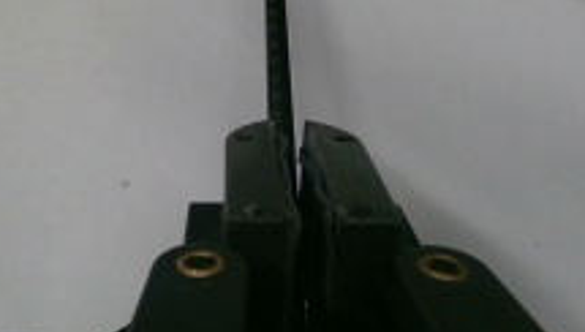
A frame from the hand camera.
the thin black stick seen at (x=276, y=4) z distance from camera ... 0.153 m
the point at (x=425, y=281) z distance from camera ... 0.068 m
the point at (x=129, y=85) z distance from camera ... 0.147 m
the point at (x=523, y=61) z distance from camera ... 0.145 m
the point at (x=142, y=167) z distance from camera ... 0.138 m
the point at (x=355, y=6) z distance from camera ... 0.153 m
